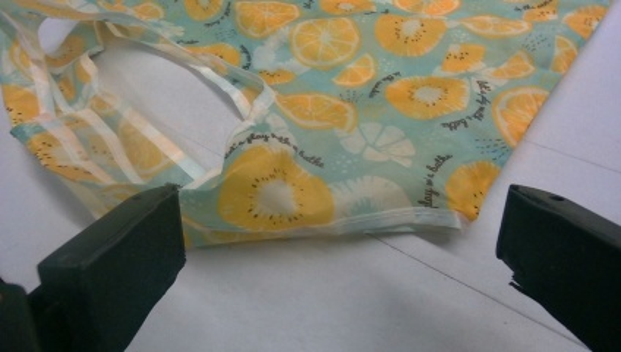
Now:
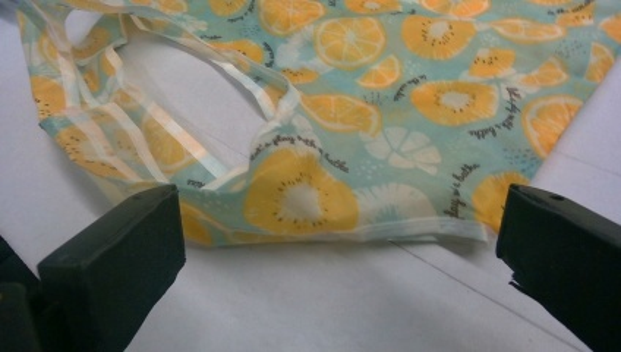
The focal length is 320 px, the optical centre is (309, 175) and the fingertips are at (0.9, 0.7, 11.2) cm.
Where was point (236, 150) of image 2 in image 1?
[214, 151]
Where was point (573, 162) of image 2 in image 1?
[542, 149]
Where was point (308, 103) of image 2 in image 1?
[283, 102]
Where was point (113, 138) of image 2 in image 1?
[88, 143]
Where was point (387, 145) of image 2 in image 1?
[362, 140]
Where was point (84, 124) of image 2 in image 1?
[57, 130]
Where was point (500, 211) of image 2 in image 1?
[476, 202]
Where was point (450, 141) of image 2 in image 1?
[423, 134]
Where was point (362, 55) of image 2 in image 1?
[337, 54]
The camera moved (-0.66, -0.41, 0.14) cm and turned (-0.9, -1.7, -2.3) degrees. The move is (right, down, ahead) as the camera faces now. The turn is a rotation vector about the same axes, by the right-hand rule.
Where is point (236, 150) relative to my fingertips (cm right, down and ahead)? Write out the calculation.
Same point in image 1: (214, 151)
Lens distortion: small
With the camera's turn undone = (214, 151) rotated by (0.9, 1.7, 2.3) degrees = (225, 143)
Disparity in x = 225 - 236 = -11 px
Pixels from centre = 225 - 309 = -84 px
Depth = (focal length × move right - pixels from centre × move ahead) / disparity = (320 × (-0.66) - (-84) × 0.14) / (-11) = (-211.2 - (-11.76)) / (-11) = -199.44 / (-11) = 18.1 cm
Right of the camera = (x - centre x) × depth / focal length = (236 - 309) × 18.1 / 320 = -4.1 cm
Down from the camera = (y - centre y) × depth / focal length = (150 - 175) × 18.1 / 320 = -1.4 cm
From the fingertips = (right, down, depth) - fingertips = (-4.1, -1.4, 18.1) - (0.9, 0.7, 11.2) = (-5.0, -2.1, 6.9) cm
Is that point where the fingertips would close? no
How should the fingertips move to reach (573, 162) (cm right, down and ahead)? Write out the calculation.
Same point in image 1: (542, 149)
Lens distortion: small
With the camera's turn undone = (542, 149) rotated by (0.9, 1.7, 2.3) degrees = (558, 153)
Disparity in x = 558 - 573 = -15 px
Pixels from centre = 558 - 309 = 249 px
Depth = (focal length × move right - pixels from centre × move ahead) / disparity = (320 × (-0.66) - 249 × 0.14) / (-15) = (-211.2 - 34.86) / (-15) = -246.06 / (-15) = 16.4 cm
Right of the camera ≈ 13.7 cm
Down from the camera ≈ -0.7 cm
From the fingertips = (right, down, depth) - fingertips = (13.7, -0.7, 16.4) - (0.9, 0.7, 11.2) = (12.8, -1.4, 5.2) cm
Is that point where the fingertips would close? no
